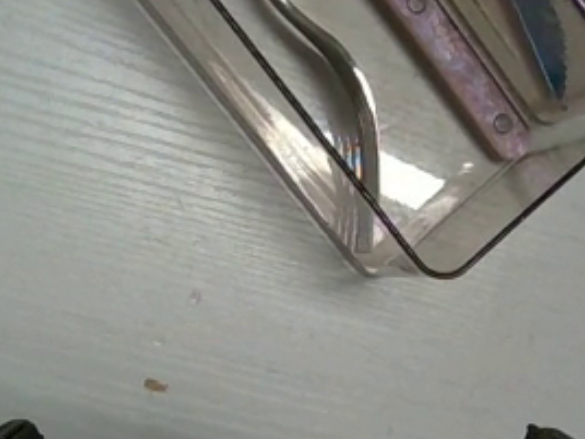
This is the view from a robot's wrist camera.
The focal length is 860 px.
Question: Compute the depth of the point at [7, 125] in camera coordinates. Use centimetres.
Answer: 25.7

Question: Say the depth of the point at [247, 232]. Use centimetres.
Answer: 26.8

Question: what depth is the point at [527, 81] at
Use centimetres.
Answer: 28.2

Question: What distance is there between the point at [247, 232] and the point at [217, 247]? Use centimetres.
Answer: 1.1

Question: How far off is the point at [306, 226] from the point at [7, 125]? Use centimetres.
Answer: 9.3

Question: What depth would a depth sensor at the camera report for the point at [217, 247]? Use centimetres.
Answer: 26.6

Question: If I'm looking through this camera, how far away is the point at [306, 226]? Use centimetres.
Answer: 27.2

